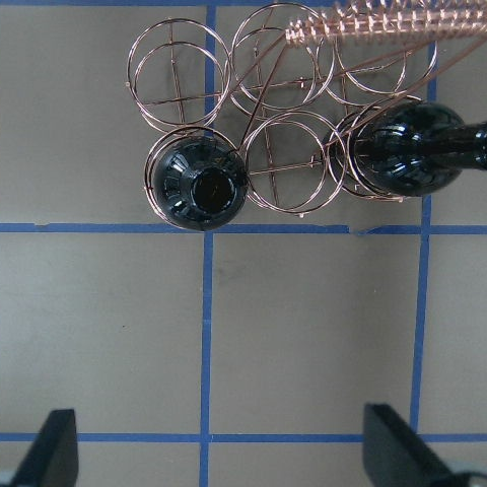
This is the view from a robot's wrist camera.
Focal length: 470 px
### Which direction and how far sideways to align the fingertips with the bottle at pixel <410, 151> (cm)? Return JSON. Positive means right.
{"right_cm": 14.9}

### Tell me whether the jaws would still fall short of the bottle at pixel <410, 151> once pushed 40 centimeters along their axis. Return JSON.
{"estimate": false}

